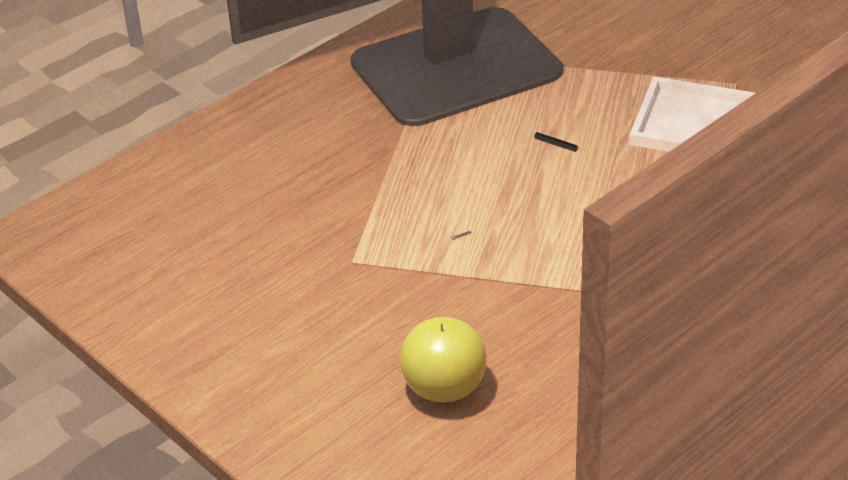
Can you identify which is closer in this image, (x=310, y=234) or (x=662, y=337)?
(x=662, y=337)

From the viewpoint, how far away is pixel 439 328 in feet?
5.215

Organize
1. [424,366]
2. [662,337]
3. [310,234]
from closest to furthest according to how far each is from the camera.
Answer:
[662,337]
[424,366]
[310,234]

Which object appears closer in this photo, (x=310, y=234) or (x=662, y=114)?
(x=310, y=234)

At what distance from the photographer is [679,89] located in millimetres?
1974

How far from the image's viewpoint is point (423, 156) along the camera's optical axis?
1.908 m

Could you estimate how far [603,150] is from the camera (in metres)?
1.904

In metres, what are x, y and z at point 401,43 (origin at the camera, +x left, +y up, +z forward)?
(0.027, 0.239, 2.063)

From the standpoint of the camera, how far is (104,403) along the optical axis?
2.628 metres

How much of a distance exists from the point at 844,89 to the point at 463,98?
954 millimetres

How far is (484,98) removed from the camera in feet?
6.469

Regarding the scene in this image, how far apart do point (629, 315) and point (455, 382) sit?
604mm

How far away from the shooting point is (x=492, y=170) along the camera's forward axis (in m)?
1.884

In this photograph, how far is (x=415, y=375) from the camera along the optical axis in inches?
62.34

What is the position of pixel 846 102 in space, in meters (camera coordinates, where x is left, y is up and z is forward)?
(-0.263, 0.086, 1.055)

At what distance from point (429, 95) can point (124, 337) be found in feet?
1.610

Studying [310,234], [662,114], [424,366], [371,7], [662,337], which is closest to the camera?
[662,337]

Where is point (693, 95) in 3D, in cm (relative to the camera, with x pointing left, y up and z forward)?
(-31.4, 16.8, 197.1)

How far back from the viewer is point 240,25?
1.852m

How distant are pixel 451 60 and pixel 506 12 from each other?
12.2cm

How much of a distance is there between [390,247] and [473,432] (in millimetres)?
278

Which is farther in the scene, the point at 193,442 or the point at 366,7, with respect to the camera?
the point at 366,7

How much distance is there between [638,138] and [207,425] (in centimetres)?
60.6
